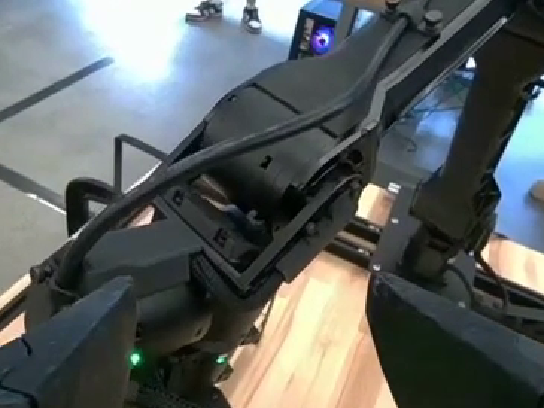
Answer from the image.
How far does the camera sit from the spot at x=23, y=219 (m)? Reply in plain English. Around 1.67 m.
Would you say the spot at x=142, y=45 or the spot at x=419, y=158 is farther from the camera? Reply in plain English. The spot at x=142, y=45, it's more distant.
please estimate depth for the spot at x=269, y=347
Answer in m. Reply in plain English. The spot at x=269, y=347 sits about 0.53 m away.
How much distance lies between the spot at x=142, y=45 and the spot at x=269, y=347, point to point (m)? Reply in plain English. Estimated: 2.79 m.
